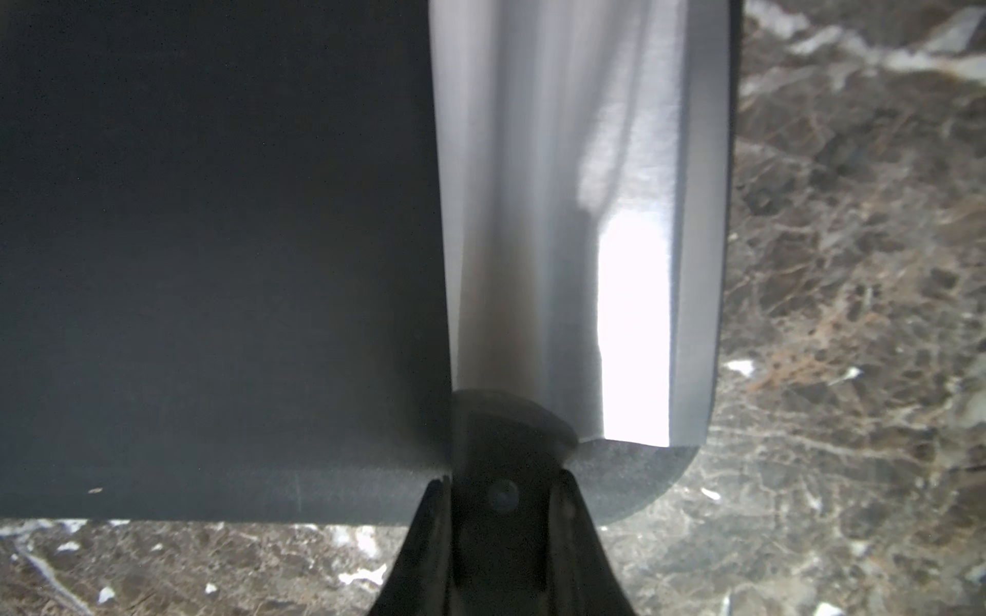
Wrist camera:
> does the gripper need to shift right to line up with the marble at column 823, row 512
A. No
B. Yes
B
